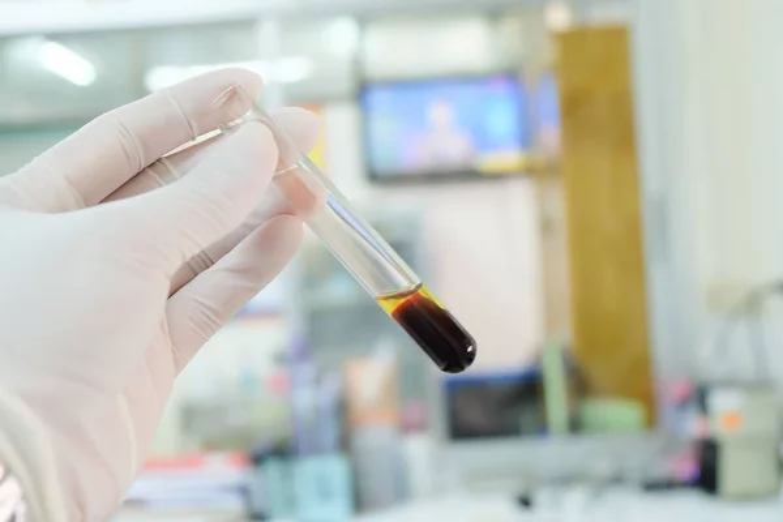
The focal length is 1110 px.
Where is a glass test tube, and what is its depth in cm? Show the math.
Pixel: (364, 252)
Opposite edges: (226, 93), (466, 367)
Span in the image = sqrt((466 - 226)^2 + (367 - 93)^2) = 364 px
Physical span ≈ 9.7 cm
Depth = focal length * physical span / span in the image = 1110 * 9.7 / 364 = 29.6 cm
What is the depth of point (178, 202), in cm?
28.8
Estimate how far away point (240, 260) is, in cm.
31.4
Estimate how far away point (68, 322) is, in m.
0.280
